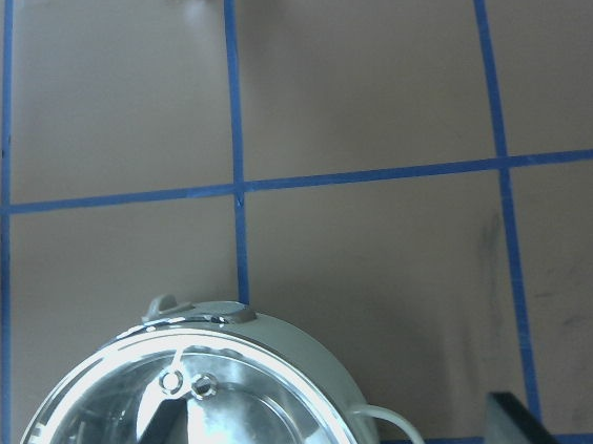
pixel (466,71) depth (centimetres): 44.8
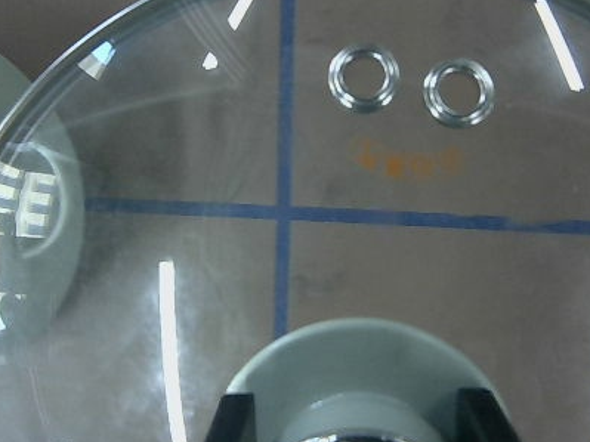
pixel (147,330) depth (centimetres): 26.4
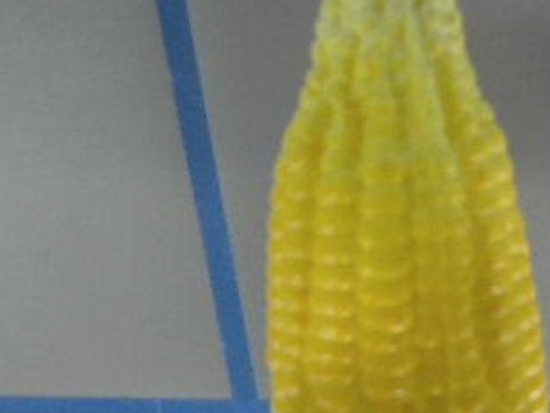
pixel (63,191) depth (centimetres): 27.8
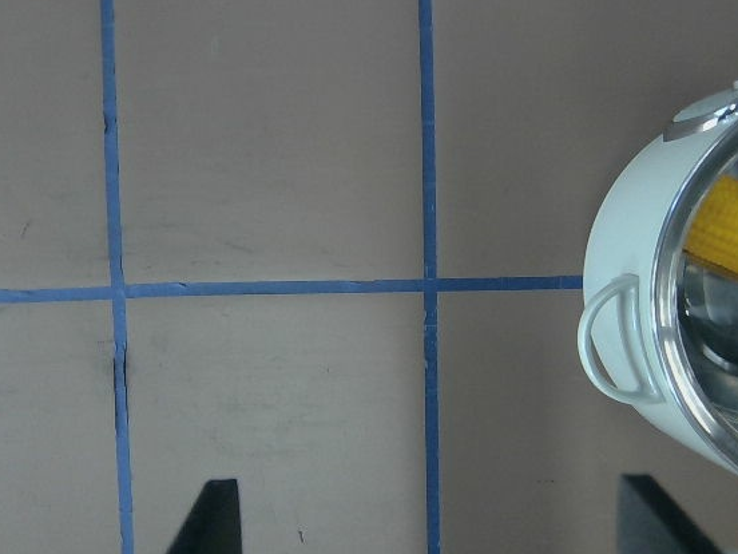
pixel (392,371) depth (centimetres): 47.3
